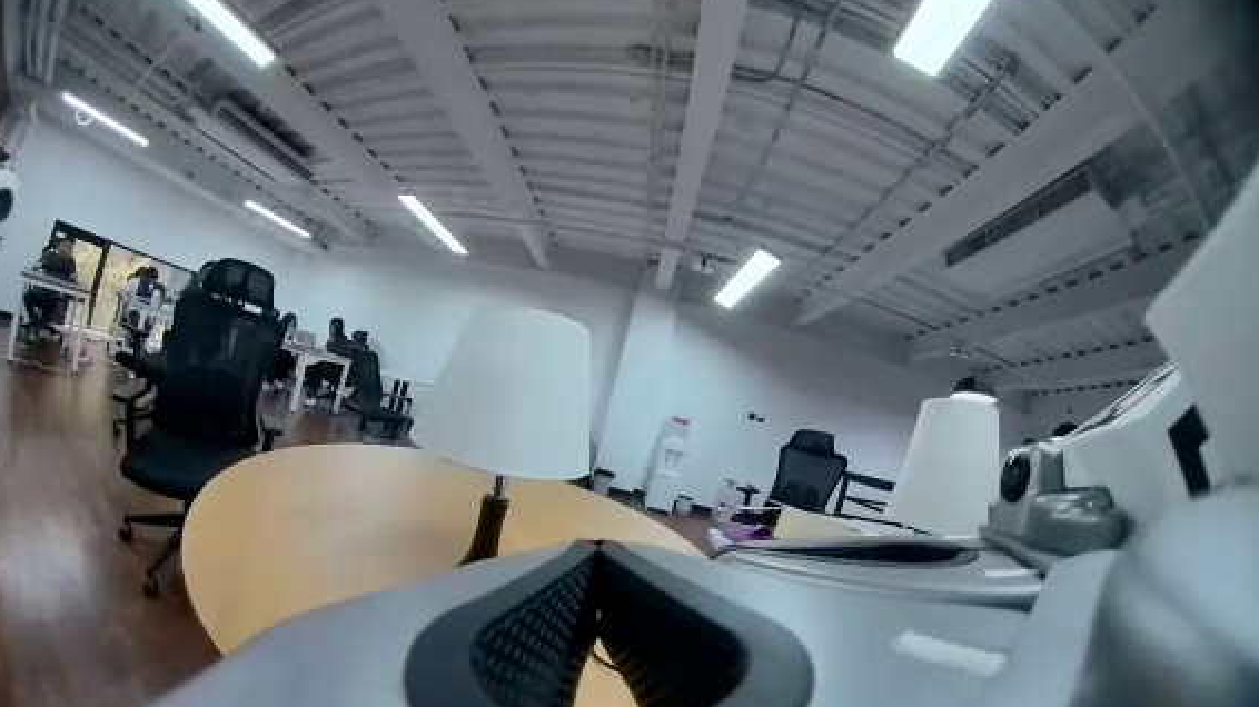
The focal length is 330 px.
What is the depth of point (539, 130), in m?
2.375
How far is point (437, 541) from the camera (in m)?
0.483
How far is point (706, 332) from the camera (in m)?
4.316
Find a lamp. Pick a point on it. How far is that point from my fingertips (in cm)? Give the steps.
Where the fingertips would meet: at (617, 527), depth ≈ 11.0 cm
Lamp: at (506, 399), depth ≈ 31.4 cm
Forward = object depth - fingertip depth = 31.4 - 11.0 = 20.4 cm
Right of the fingertips ≈ -9.3 cm
Down from the fingertips ≈ -2.9 cm
Distance = √(forward² + right² + down²) = √(20.4² + (-9.3)² + (-2.9)²) = 22.6 cm
